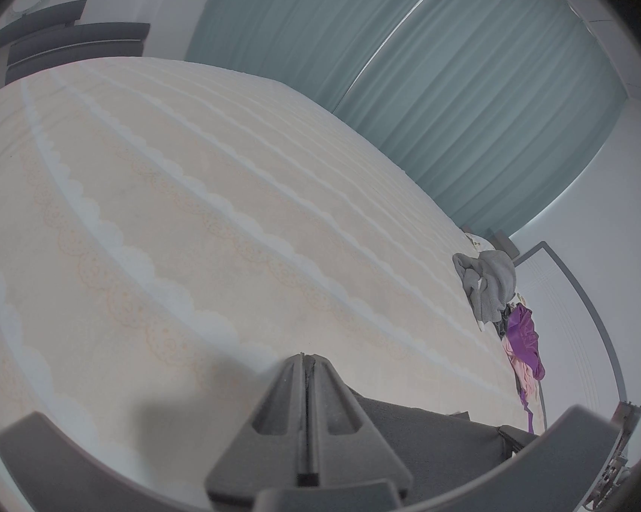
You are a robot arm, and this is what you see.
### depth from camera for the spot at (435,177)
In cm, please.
127.6 centimetres.

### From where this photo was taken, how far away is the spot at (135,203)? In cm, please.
9.5 centimetres.

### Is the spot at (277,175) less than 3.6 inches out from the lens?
Nope.

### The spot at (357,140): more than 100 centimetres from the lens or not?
Nope.

